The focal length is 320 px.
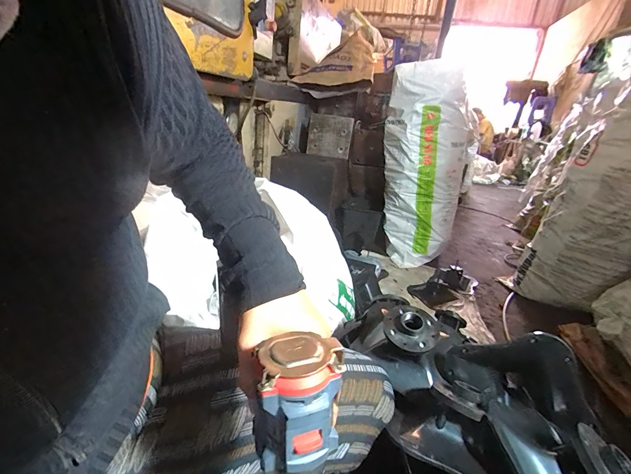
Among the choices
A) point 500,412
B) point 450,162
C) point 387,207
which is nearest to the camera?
point 500,412

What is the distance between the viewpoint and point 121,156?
0.214 meters

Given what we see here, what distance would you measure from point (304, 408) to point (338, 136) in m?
1.742

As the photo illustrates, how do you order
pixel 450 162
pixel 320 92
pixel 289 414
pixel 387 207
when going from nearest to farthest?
pixel 289 414 < pixel 450 162 < pixel 387 207 < pixel 320 92

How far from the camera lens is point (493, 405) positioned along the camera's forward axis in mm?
432

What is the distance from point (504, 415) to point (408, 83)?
1.417 meters

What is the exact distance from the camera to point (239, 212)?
0.305m

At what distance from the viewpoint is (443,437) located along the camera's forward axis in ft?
1.449

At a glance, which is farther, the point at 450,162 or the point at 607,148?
the point at 450,162

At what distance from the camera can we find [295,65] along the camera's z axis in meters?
2.049

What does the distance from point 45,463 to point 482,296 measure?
60.22 inches

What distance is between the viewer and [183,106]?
10.37 inches

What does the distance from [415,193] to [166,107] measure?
1433 mm

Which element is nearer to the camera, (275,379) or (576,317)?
(275,379)

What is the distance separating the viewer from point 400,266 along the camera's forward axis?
1599 millimetres

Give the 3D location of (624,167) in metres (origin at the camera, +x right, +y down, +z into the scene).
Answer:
(1.095, -0.248, 1.124)

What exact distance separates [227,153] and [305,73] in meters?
1.908

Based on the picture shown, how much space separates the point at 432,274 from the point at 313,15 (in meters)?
1.978

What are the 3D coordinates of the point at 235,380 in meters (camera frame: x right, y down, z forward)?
(-0.099, 0.177, 0.391)

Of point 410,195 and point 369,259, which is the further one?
point 410,195

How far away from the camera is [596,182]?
3.841 feet

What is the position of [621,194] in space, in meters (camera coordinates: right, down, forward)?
(1.114, -0.155, 1.152)

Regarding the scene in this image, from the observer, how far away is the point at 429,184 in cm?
150.8
